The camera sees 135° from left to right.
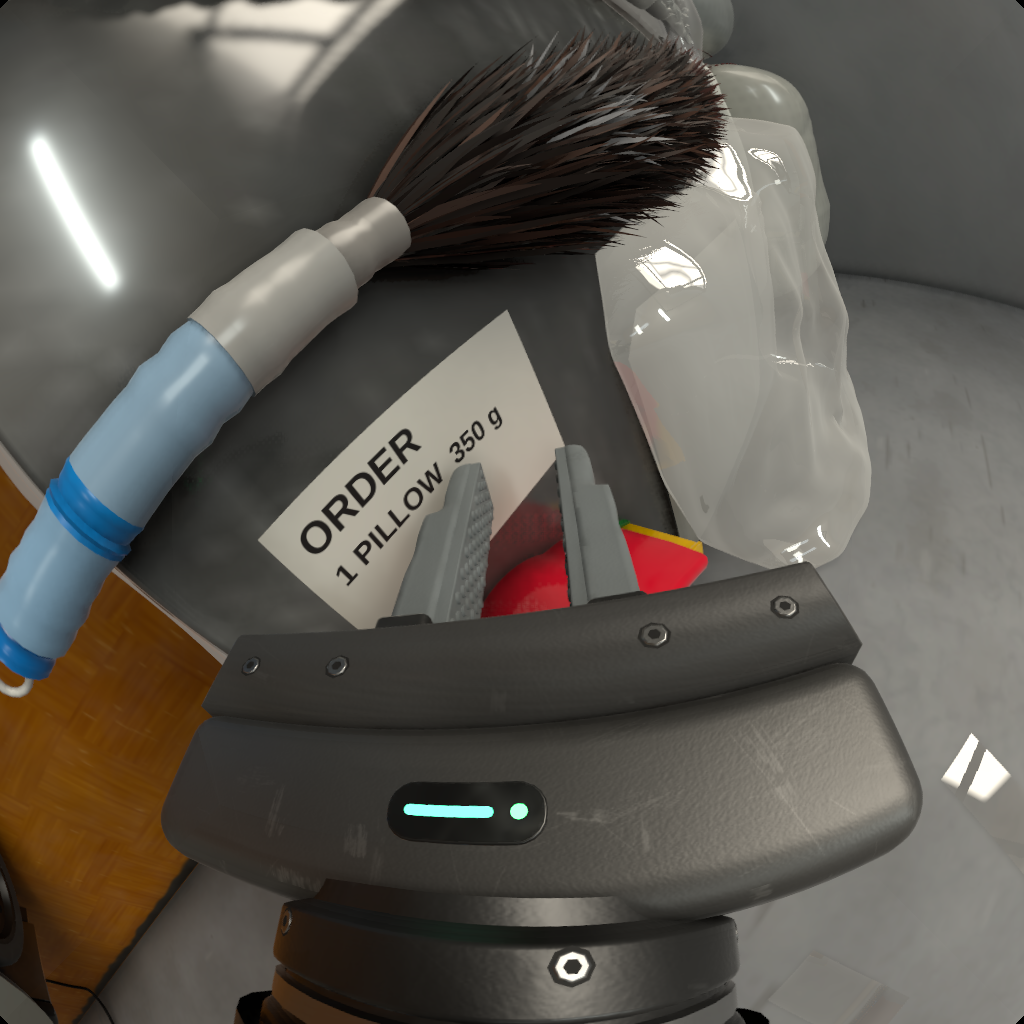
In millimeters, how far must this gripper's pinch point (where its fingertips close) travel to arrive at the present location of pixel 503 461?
33

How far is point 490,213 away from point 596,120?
57 millimetres

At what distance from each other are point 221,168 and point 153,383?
68mm

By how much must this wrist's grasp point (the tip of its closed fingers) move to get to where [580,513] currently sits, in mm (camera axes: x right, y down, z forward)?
(13, 12, -44)

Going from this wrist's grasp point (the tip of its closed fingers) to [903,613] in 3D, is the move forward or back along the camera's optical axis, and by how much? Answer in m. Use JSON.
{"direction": "forward", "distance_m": 0.101}

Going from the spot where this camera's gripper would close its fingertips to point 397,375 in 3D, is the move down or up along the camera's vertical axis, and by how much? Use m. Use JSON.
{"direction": "up", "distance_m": 0.034}

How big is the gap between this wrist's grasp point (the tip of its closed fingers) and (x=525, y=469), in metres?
0.043

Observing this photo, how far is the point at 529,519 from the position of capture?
0.673 ft

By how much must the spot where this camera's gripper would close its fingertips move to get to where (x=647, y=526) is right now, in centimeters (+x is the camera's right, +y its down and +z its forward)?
(9.6, 2.2, 15.8)

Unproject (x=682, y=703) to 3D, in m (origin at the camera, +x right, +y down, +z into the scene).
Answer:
(0.022, 0.025, 0.049)

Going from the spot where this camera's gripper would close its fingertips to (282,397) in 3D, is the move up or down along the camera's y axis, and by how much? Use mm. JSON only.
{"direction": "up", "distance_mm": 21}

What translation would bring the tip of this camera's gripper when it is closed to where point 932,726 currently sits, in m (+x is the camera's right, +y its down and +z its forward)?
(0.312, 0.173, 0.033)

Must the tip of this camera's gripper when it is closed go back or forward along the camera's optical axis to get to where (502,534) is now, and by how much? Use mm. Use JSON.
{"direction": "forward", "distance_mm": 41}

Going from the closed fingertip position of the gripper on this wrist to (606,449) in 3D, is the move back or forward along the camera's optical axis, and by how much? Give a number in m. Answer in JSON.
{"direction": "forward", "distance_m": 0.090}

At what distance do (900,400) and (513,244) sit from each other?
22.48 inches

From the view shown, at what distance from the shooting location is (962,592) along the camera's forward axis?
9.02 inches

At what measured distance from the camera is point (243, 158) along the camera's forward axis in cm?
7.6

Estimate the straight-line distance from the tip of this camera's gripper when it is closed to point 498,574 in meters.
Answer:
0.062

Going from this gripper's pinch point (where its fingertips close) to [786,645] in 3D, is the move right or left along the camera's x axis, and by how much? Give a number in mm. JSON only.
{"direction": "right", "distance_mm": 34}

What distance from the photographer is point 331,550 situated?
0.133 meters
